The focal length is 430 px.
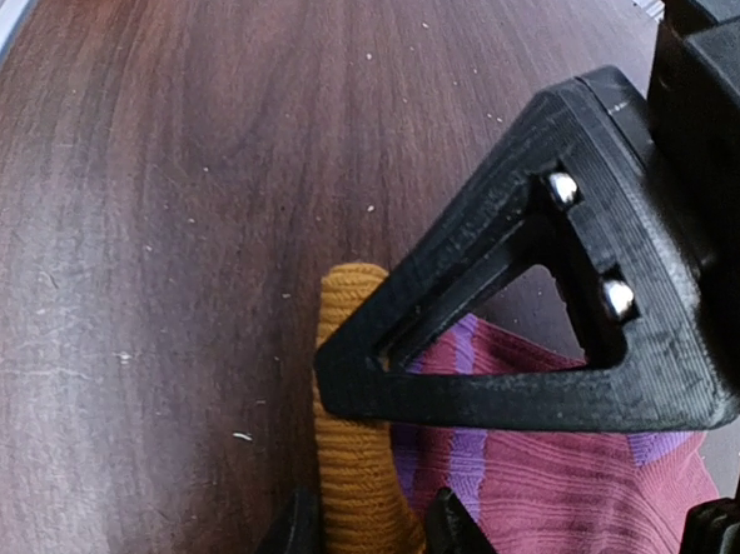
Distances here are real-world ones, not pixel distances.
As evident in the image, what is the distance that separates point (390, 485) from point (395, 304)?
0.042 m

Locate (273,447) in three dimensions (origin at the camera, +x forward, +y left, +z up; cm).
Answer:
(9.7, 2.4, -4.2)

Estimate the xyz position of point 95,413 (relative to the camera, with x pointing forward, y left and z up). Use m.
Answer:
(0.081, 0.063, -0.032)

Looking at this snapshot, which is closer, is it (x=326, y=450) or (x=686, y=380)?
(x=686, y=380)

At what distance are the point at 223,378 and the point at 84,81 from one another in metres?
0.100

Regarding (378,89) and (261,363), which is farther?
(378,89)

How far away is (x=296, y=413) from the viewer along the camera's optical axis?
0.334 ft

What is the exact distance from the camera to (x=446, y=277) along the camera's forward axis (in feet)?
0.268

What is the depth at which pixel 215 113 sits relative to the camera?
117mm

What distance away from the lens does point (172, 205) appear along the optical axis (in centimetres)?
10.4

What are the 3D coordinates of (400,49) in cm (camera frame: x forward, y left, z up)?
(16.3, -1.3, 9.7)

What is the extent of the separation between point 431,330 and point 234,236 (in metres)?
0.056

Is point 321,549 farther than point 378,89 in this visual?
No

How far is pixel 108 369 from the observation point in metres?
0.085

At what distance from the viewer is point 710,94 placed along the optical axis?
3.9 centimetres

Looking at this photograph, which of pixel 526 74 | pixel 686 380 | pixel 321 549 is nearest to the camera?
pixel 686 380

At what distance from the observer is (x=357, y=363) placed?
87 millimetres

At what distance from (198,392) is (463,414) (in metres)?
0.062

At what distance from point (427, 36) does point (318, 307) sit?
14.0 cm

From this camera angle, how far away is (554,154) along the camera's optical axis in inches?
2.62

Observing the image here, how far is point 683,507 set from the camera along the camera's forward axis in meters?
0.152

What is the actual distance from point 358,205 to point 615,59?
316 mm

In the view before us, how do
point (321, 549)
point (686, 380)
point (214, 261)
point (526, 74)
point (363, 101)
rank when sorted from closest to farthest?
point (686, 380)
point (321, 549)
point (214, 261)
point (363, 101)
point (526, 74)
